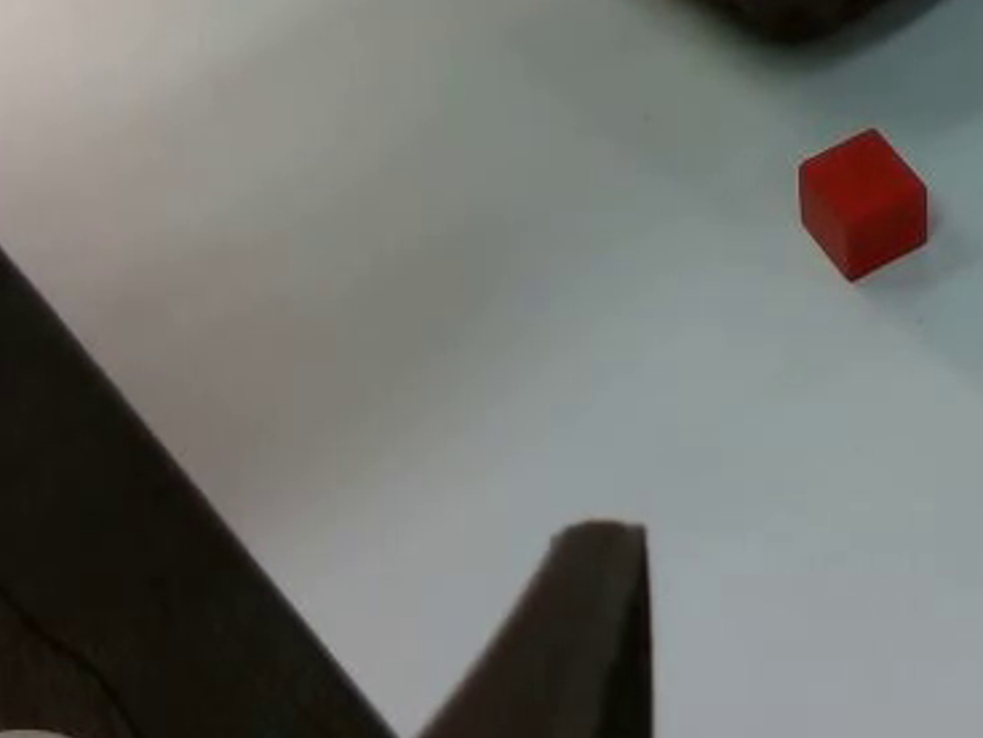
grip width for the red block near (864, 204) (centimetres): 3.9
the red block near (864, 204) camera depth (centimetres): 48.4
